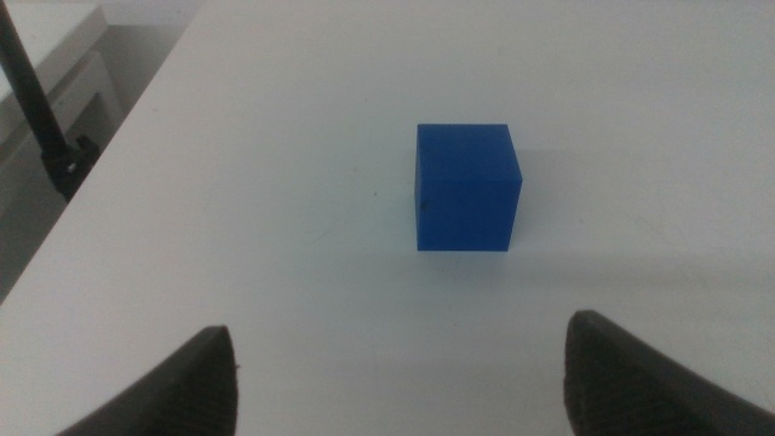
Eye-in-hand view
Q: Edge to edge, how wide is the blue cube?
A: 2 in
